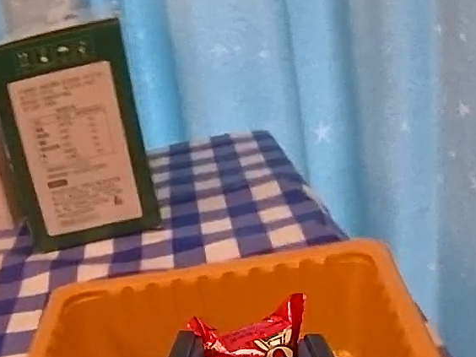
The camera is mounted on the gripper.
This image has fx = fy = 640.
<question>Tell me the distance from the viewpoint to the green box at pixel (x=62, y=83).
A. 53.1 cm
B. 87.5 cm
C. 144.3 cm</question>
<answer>A</answer>
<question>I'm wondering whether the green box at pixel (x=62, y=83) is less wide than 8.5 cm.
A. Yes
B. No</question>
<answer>B</answer>
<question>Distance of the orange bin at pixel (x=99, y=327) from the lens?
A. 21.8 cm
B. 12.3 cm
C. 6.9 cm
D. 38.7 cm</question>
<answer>D</answer>
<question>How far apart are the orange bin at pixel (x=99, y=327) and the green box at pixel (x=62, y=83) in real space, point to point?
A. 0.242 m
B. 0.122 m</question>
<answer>A</answer>
